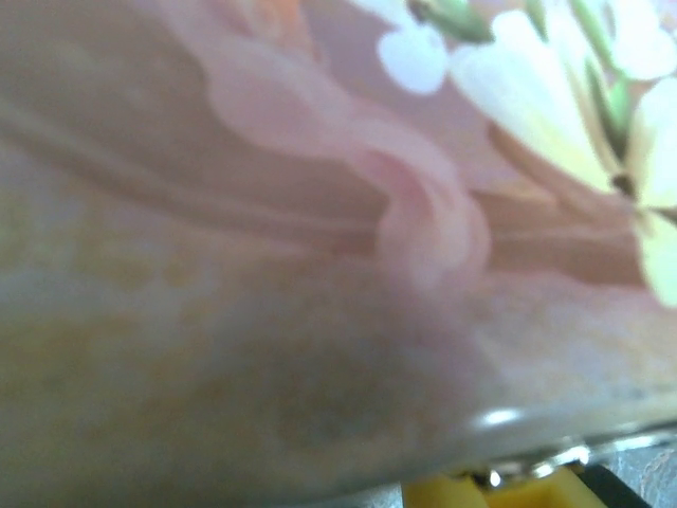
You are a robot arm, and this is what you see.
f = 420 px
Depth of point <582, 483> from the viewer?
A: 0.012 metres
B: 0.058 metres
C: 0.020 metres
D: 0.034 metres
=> B
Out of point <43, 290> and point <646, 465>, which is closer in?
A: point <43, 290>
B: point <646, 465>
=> A
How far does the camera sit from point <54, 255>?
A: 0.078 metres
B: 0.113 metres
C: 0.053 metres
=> A
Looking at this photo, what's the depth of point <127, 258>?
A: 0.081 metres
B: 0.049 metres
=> A
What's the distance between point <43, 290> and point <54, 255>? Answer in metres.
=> 0.007 metres
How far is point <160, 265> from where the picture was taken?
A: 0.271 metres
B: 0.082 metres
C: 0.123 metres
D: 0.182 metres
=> B
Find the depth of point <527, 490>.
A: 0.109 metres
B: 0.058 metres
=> B
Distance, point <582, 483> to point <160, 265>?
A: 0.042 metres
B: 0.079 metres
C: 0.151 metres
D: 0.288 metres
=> B
